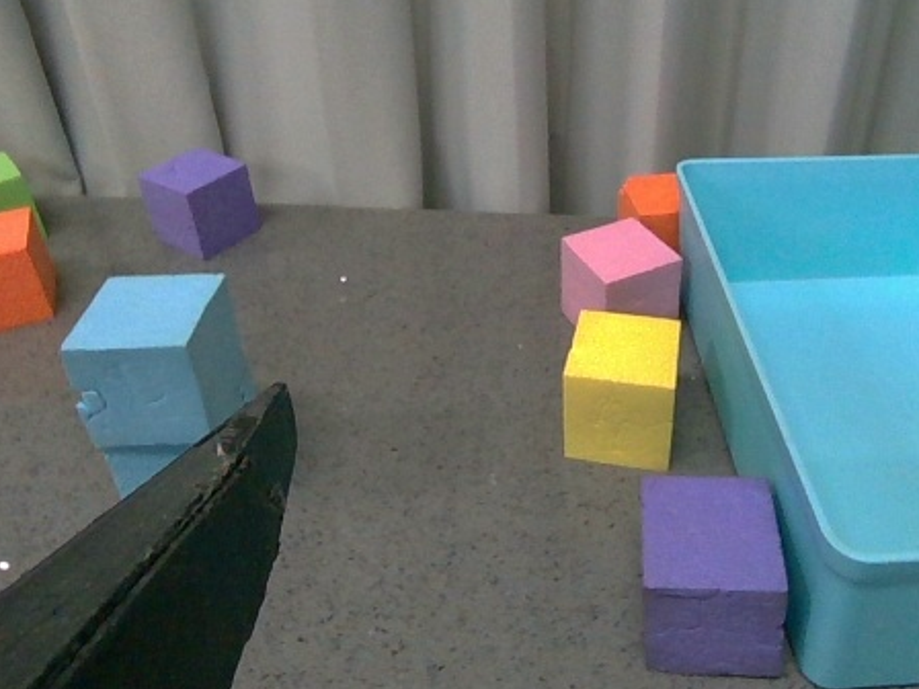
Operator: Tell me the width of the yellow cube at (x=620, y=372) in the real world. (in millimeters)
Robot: It measures about 57 millimeters.
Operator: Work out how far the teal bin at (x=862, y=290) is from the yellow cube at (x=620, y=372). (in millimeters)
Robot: Approximately 260 millimeters.
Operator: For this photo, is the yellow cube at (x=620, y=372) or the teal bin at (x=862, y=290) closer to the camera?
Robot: Looks like the yellow cube.
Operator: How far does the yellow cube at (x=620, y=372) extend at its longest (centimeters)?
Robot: Roughly 8.3 centimeters at its longest.
